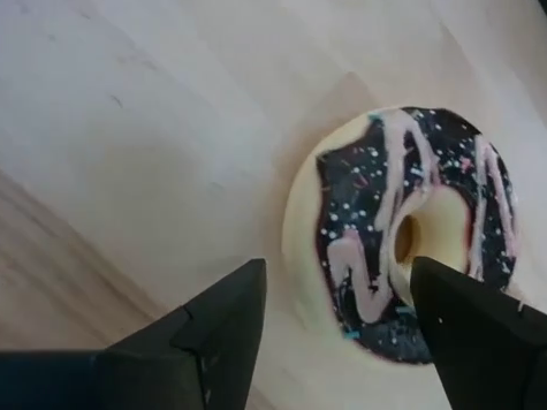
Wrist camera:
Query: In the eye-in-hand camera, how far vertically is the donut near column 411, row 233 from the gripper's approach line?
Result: Up 0.4 cm
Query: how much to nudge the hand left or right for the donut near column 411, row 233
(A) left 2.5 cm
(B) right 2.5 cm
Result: B
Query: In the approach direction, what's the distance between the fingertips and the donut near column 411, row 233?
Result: 2.1 cm
